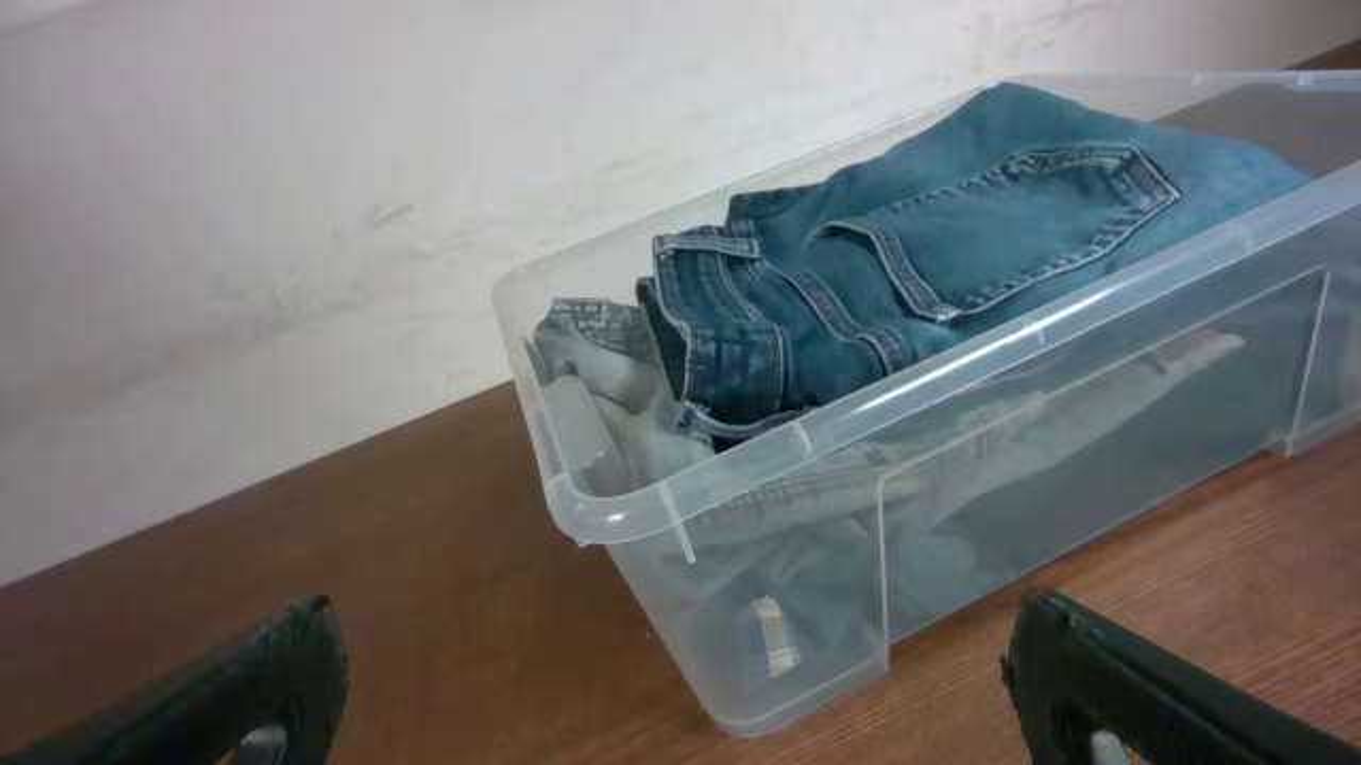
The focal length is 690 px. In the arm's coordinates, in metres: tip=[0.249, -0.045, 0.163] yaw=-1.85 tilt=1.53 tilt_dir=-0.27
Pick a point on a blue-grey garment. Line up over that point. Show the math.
Blue-grey garment: pixel (858, 268)
Spot straight below the gripper: below the image
Error right in the image ≈ 0.071 m
Error up in the image ≈ 0.256 m
Image right, in the arm's axes = (cos(yaw), sin(yaw)) = (cos(-1.85), sin(-1.85)) = (-0.276, -0.961)
Image up, in the arm's axes = (-sin(yaw), cos(yaw)) = (0.961, -0.276)
Move = error right * image right + error up * image up = 0.071 * (-0.276, -0.961) + 0.256 * (0.961, -0.276) = (0.226, -0.139) m
Target = tip + move = (0.249, -0.045) + (0.226, -0.139) = (0.475, -0.184) m
Length of the move = sqrt(0.226^2 + (-0.139)^2) = 0.265 m
Lined up before the move (within 0.02 m)? 0.265 >= 0.02, so no
